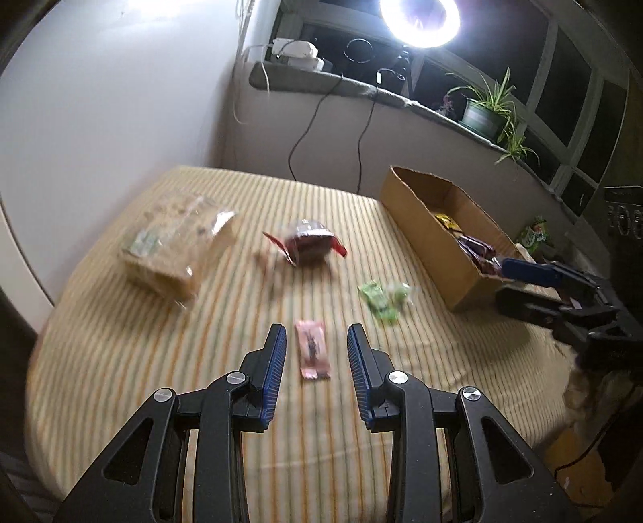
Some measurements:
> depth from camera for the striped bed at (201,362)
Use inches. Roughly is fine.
Approximately 6 inches
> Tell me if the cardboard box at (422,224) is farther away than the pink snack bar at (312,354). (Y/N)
Y
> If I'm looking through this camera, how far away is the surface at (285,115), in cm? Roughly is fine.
Approximately 55 centimeters
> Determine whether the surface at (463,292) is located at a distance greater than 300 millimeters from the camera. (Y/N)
N
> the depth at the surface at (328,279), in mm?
Approximately 244 millimeters
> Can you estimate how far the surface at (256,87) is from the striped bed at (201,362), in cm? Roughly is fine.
Approximately 64 centimeters
